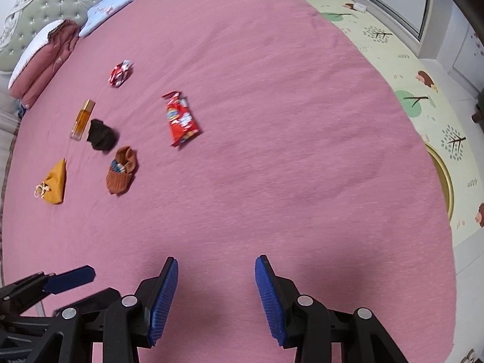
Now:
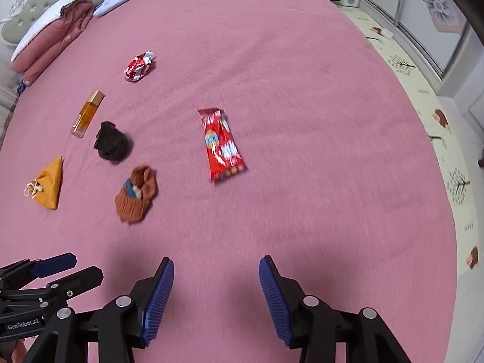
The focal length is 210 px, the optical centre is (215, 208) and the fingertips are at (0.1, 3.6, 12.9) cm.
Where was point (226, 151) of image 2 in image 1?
[183, 120]
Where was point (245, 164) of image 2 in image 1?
[199, 128]
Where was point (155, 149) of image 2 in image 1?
[135, 134]
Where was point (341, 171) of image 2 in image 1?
[283, 116]
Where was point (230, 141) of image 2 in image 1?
[186, 113]
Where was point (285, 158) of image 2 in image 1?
[231, 117]
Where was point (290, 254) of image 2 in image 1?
[244, 192]
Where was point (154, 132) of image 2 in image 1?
[133, 122]
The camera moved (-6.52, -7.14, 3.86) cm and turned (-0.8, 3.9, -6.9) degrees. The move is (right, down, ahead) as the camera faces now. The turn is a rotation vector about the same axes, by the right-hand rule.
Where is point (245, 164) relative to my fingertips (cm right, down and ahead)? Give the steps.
Same point in image 1: (199, 128)
Lens distortion: small
Corrected for the turn = (199, 128) rotated by (0.8, -3.9, 6.9) degrees = (194, 122)
Parallax in x = 194 - 245 = -51 px
Pixels from centre = 194 - 215 = -21 px
Depth = (focal length · move right - pixels from centre · move ahead) / parallax = (210 · (-6.52) - (-21) · 3.86) / (-51) = (-1369.2 - (-81.06)) / (-51) = -1288.14 / (-51) = 25.3 cm
Right of the camera = (x - centre x) · depth / focal length = (245 - 215) · 25.3 / 210 = 3.6 cm
Down from the camera = (y - centre y) · depth / focal length = (164 - 208) · 25.3 / 210 = -5.3 cm
Offset = (right, down, depth) - fingertips = (3.6, -5.3, 25.3) - (0.1, 3.6, 12.9) = (3.5, -8.9, 12.4) cm
If I closed now, would that point be between the fingertips? no
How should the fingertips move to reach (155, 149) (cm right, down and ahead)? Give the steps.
Same point in image 1: (135, 134)
Lens distortion: too large to triangulate
Estimated depth ≈ 30.7 cm
Right of the camera ≈ -9.3 cm
Down from the camera ≈ -9.2 cm
Offset = (right, down, depth) - fingertips = (-9.3, -9.2, 30.7) - (0.1, 3.6, 12.9) = (-9.4, -12.8, 17.8) cm
If I closed now, would that point be between the fingertips? no
